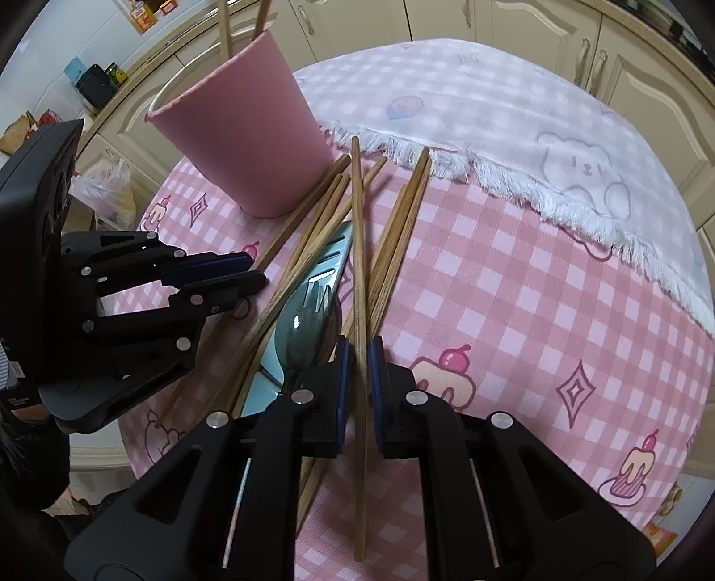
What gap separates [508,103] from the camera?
6.52 inches

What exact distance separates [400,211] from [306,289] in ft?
0.227

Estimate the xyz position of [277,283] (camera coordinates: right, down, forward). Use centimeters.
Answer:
(-5.0, 0.5, 16.5)

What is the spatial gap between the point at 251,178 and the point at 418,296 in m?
0.114

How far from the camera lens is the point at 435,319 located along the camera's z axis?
13.4cm

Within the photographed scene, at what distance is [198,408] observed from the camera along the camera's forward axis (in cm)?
14.9

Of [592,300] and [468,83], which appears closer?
[592,300]

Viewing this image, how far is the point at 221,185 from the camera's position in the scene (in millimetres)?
152

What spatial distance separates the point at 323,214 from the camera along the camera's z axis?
0.558ft

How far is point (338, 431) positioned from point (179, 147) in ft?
0.513

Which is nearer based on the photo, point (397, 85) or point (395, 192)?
point (395, 192)

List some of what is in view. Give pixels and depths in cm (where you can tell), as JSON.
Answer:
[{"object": "white fringed cloth", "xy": [536, 134], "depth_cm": 15.0}, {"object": "plastic bag", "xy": [107, 188]}]

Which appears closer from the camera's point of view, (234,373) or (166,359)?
(166,359)

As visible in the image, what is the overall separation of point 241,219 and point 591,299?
0.777ft

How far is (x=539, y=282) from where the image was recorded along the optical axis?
0.125 m

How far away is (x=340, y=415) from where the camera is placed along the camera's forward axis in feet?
0.240

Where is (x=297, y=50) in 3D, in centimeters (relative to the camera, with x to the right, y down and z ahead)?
(-23.4, -83.8, 75.8)

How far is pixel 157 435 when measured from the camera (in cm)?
15.0
